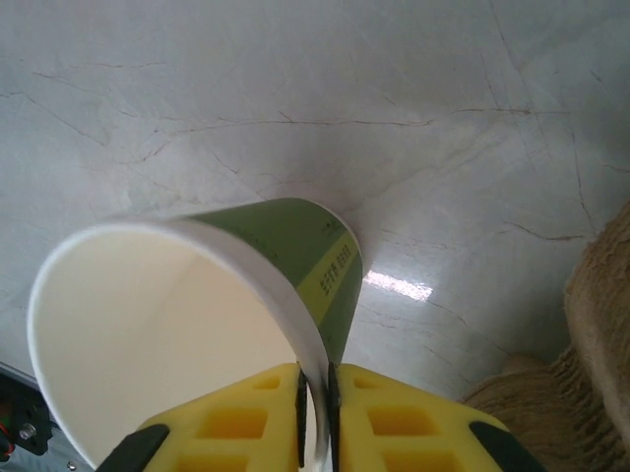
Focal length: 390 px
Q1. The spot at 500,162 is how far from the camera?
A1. about 0.155 m

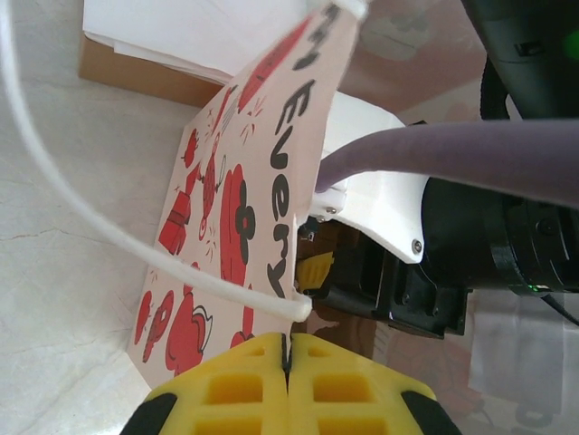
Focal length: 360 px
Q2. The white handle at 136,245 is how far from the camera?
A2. about 0.301 m

